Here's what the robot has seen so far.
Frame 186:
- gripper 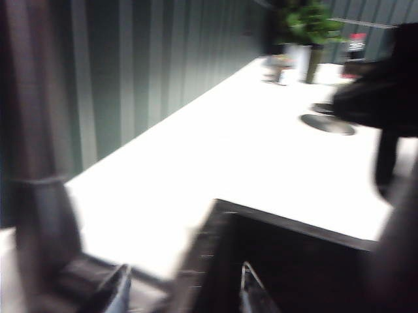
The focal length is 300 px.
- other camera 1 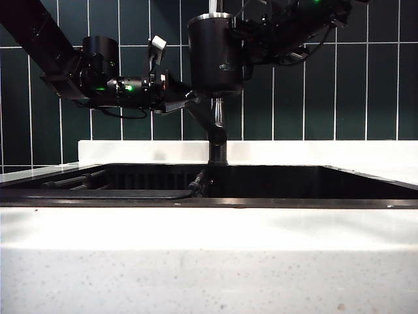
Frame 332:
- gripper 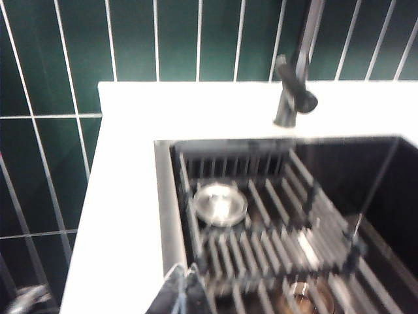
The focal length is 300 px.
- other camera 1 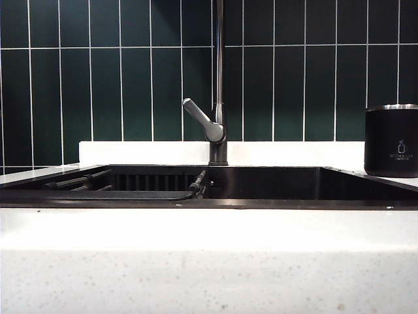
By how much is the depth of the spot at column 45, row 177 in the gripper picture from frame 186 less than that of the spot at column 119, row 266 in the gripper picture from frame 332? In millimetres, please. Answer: 151 millimeters
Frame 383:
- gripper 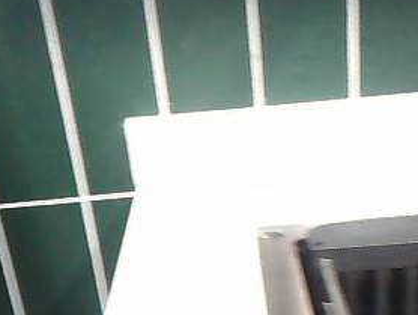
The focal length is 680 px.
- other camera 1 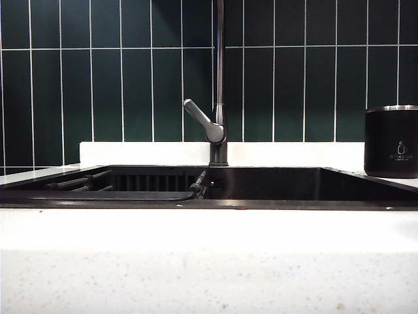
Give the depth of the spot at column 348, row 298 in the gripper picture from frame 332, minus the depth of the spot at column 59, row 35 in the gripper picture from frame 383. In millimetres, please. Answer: -157 millimeters
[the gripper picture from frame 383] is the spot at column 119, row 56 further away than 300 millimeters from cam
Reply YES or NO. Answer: YES
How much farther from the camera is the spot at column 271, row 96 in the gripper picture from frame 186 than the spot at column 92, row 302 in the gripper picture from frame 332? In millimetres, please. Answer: 772 millimeters
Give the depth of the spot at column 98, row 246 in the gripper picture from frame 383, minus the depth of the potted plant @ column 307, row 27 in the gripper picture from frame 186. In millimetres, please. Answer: -895 millimeters
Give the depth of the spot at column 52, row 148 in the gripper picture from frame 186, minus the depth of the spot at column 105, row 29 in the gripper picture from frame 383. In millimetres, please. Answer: -400 millimeters
